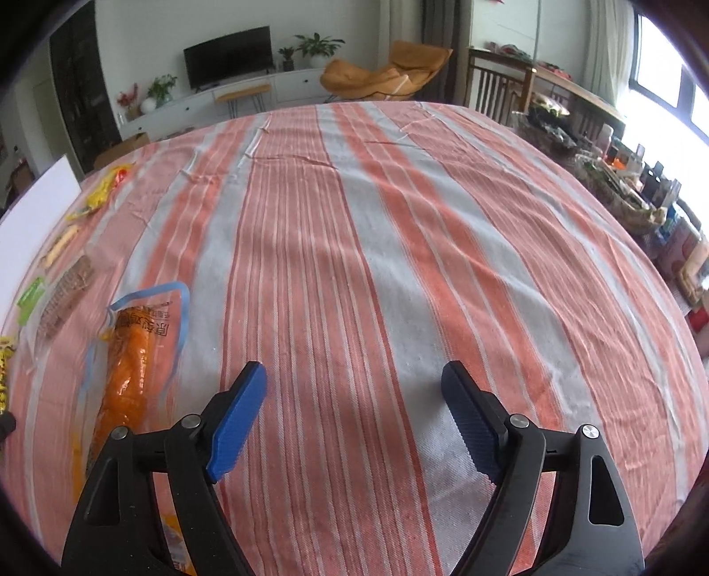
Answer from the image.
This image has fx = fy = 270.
[INFO] estimated 3D distance, point column 412, row 278 to the striped tablecloth at column 399, row 248: 2.4 centimetres
[INFO] greater camera distance (the striped tablecloth at column 399, row 248, point column 344, row 82): Point column 344, row 82
[INFO] depth to point column 417, row 103: 40.7 centimetres
[INFO] camera depth of point column 161, row 135: 190.6 centimetres
[INFO] distance camera to point column 513, row 309: 13.1 centimetres
[INFO] distance from camera to point column 191, row 120: 190.5 centimetres
[INFO] point column 412, row 278 camera distance: 14.6 centimetres
